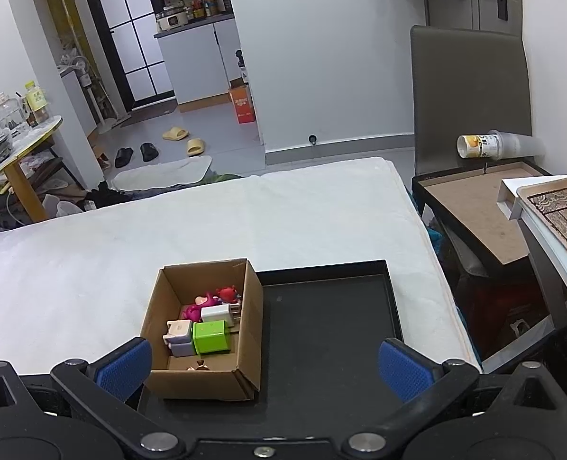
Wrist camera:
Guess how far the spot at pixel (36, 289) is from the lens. 73 centimetres.
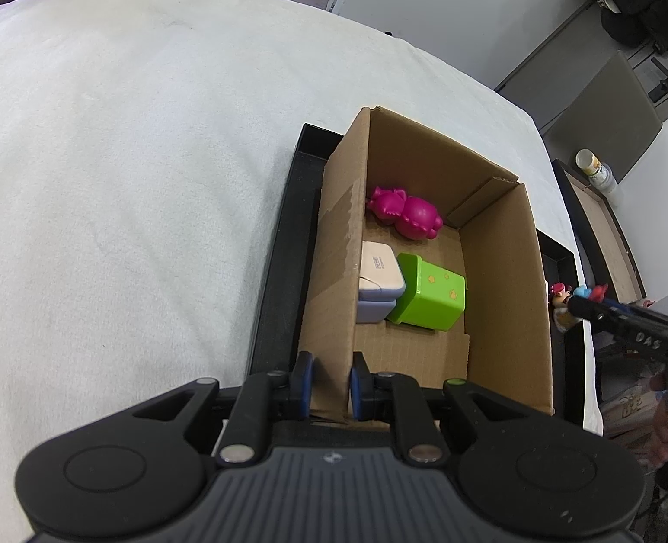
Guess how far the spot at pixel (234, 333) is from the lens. 21 centimetres.
